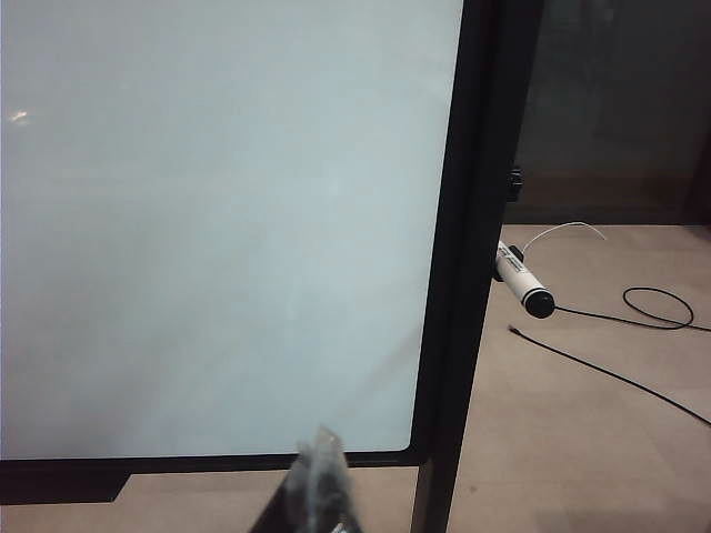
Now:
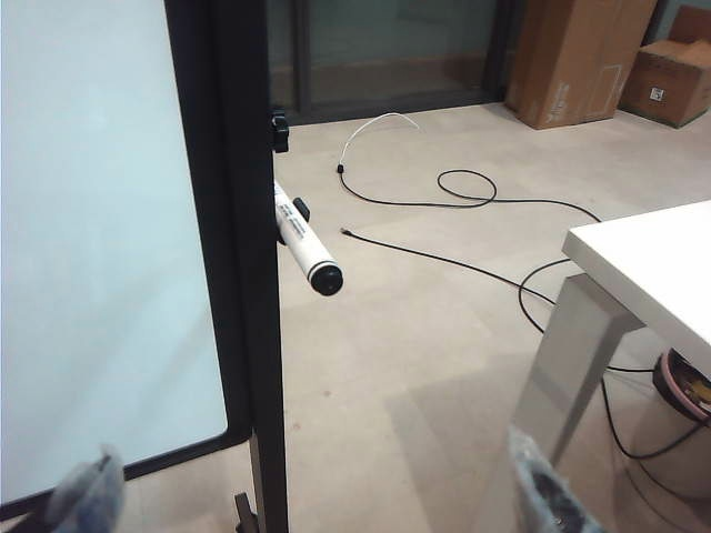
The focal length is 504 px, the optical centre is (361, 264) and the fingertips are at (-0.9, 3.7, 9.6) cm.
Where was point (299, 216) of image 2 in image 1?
[515, 257]
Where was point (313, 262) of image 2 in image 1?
[529, 288]
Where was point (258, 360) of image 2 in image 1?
[451, 383]
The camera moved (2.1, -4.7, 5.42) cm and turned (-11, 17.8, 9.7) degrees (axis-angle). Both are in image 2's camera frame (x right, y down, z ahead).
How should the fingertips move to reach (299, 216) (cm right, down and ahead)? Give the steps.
In image 1: (515, 257)
Lens distortion: small
Corrected for the turn = (515, 257) rotated by (11, -17.8, -9.7) degrees = (344, 148)
Parallax in y = 148 - 216 = -68 px
Pixels from centre = 148 - 264 = -116 px
Depth = (focal length * move down - pixels from centre * move ahead) / parallax = (504 * (-4.7) - (-116) * 5.42) / (-68) = (-2368.8 - (-628.72)) / (-68) = -1740.08 / (-68) = 25.6 cm
Right of the camera = (x - centre x) * depth / focal length = (299 - 361) * 25.6 / 504 = -3.1 cm
Down from the camera = (y - centre y) * depth / focal length = (216 - 264) * 25.6 / 504 = -2.4 cm
Offset = (right, down, depth) - fingertips = (-3.1, -2.4, 25.6) - (-0.9, 3.7, 9.6) = (-2.2, -6.1, 16.0) cm
If I closed now, would that point be between the fingertips? no
